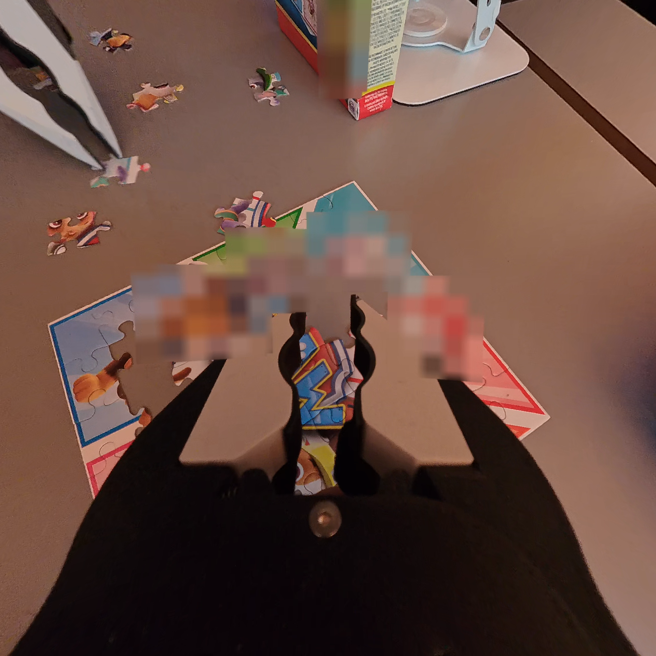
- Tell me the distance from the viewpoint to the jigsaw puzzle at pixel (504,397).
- Around 18.1cm
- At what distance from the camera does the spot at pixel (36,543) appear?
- Around 15.6cm
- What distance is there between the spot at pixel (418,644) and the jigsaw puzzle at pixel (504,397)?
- Around 17.8cm
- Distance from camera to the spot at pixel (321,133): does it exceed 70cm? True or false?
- False
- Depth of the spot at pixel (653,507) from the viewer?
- Around 15.9cm
